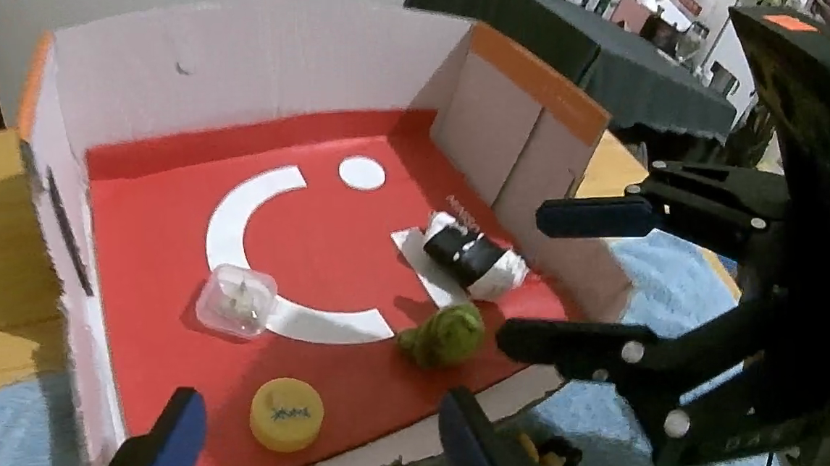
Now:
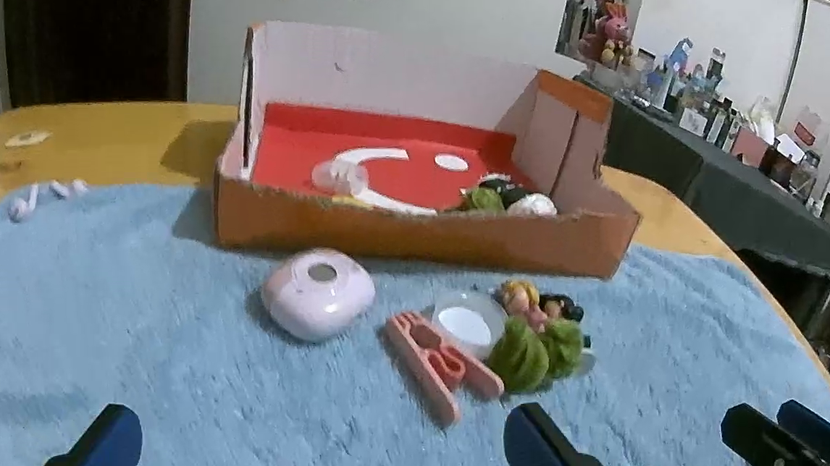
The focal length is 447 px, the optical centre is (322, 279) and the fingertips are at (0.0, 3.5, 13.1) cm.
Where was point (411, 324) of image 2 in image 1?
out of view
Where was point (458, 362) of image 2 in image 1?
out of view
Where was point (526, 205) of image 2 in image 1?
[499, 279]
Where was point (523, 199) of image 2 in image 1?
[492, 270]
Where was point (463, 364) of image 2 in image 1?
out of view
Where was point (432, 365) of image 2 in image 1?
out of view
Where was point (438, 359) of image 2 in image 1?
out of view
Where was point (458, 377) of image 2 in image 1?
out of view
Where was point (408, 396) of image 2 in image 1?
out of view
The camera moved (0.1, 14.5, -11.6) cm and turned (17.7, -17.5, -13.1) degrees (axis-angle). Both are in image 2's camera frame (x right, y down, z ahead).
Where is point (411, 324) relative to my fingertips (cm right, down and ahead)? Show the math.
Same point in image 1: out of view, so can't triangulate
Depth ≈ 20.5 cm
Right of the camera = (x - centre x) × depth / focal length = (411 - 322) × 20.5 / 447 = 4.1 cm
Down from the camera = (y - centre y) × depth / focal length = (324 - 279) × 20.5 / 447 = 2.1 cm
From the fingertips = (right, down, depth) - fingertips = (4.1, 2.1, 20.5) - (0.0, 3.5, 13.1) = (4.1, -1.4, 7.4) cm
Would closing now pinch that exact spot? no
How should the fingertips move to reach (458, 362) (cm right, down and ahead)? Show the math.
Same point in image 1: out of view, so can't triangulate
Depth ≈ 18.6 cm
Right of the camera ≈ 5.9 cm
Down from the camera ≈ 3.6 cm
From the fingertips = (right, down, depth) - fingertips = (5.9, 3.6, 18.6) - (0.0, 3.5, 13.1) = (5.9, 0.1, 5.5) cm
Would closing now pinch that exact spot? no
